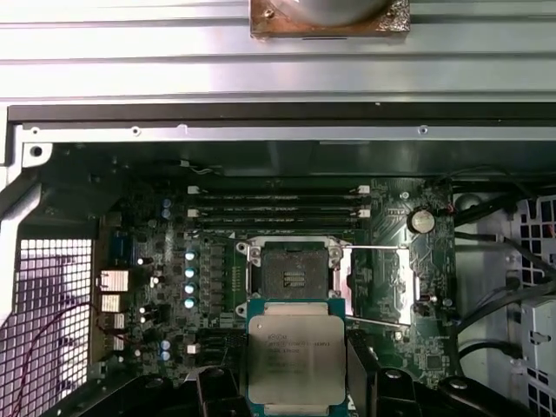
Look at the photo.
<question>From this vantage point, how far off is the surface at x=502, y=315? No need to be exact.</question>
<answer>12 in</answer>
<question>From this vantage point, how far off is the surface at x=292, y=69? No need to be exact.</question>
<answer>13 in</answer>
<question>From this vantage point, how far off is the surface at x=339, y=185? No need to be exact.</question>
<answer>12 in</answer>
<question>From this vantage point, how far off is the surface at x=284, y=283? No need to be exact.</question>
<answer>12 in</answer>
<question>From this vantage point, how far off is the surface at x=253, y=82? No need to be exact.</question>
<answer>13 in</answer>
